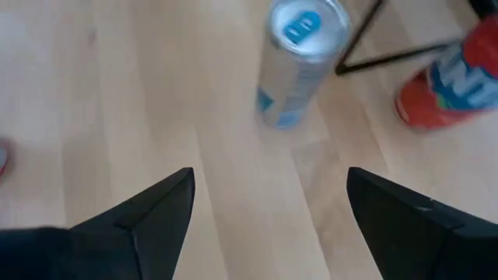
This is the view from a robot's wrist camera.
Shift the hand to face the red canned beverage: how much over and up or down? right 0.159m, up 0.018m
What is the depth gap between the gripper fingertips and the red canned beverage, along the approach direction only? 0.116m
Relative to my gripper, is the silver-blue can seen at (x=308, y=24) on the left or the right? right
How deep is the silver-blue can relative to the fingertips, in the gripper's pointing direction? 0.074m
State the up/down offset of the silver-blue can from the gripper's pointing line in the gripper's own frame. up 0.068m
